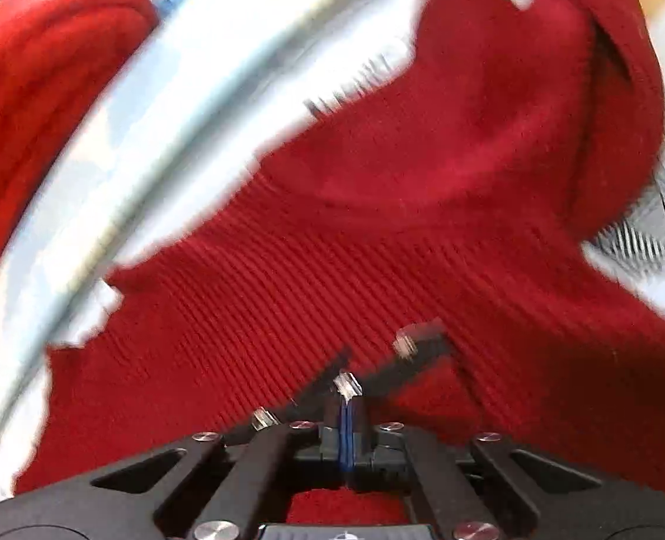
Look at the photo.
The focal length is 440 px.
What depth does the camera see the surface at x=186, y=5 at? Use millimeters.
489
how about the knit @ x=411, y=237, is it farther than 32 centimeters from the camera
no
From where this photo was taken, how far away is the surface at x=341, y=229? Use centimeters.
22.8
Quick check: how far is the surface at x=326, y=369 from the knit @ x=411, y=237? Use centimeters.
7.3
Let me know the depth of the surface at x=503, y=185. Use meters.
0.173
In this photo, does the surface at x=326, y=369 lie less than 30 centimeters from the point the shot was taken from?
yes
